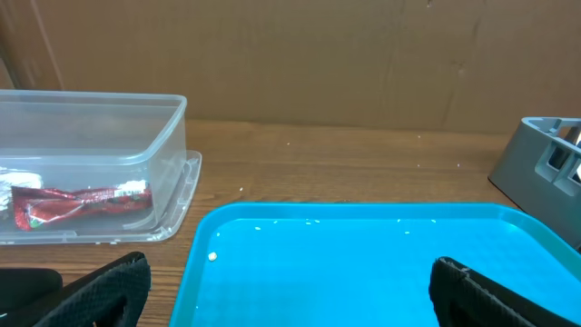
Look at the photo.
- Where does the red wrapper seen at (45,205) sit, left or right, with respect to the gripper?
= left
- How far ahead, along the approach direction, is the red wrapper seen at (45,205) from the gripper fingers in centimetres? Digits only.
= 18
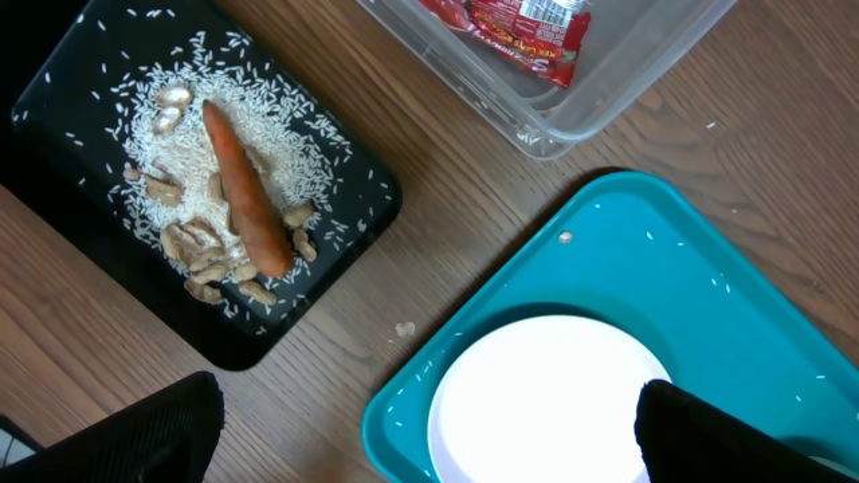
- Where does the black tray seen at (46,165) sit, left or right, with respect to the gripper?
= left
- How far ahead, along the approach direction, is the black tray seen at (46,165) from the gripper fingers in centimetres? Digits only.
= 24
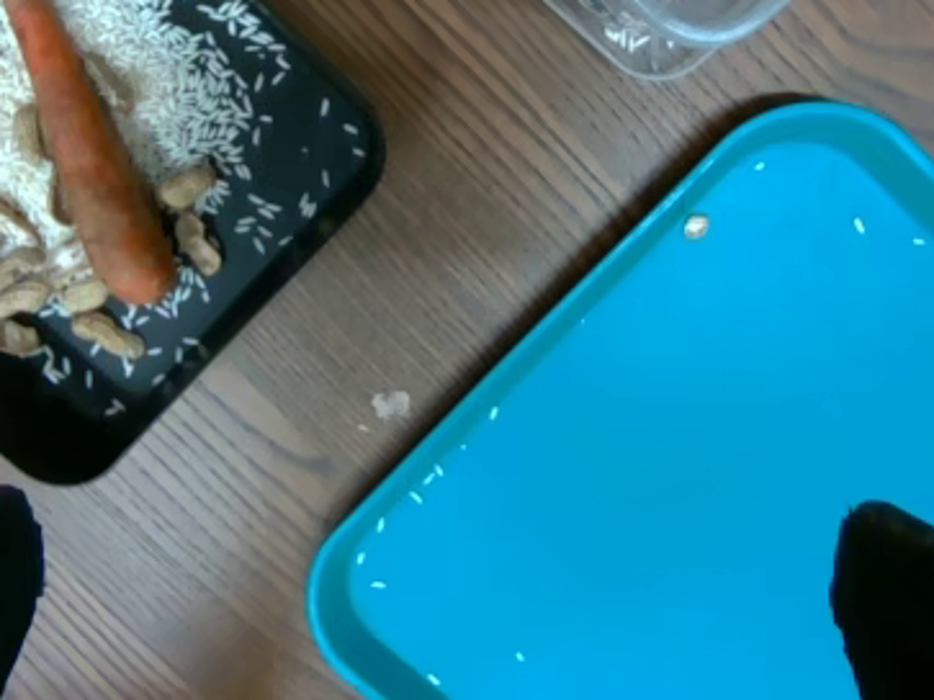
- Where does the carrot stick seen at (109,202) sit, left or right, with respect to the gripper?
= left
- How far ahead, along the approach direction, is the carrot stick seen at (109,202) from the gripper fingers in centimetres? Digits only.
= 20
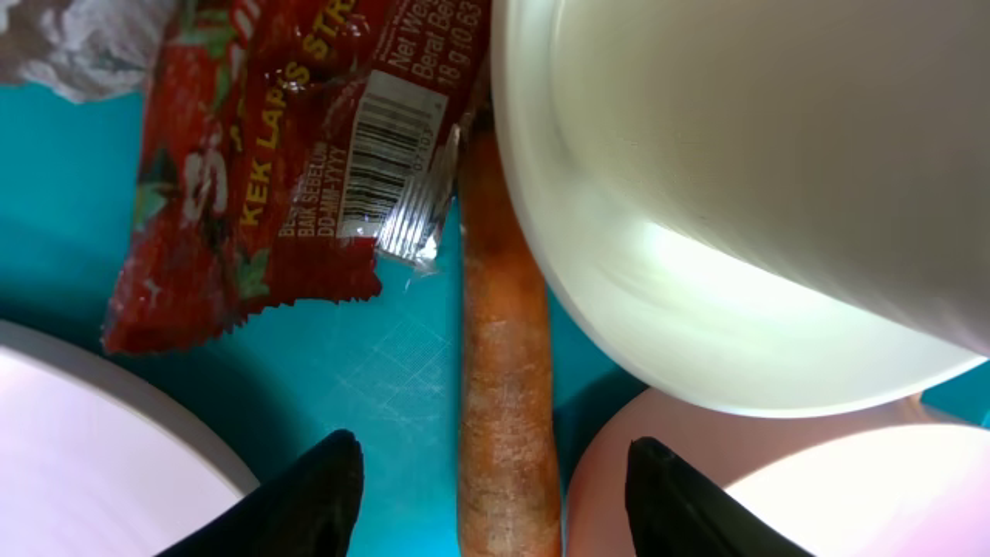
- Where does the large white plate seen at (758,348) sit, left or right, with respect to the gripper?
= right
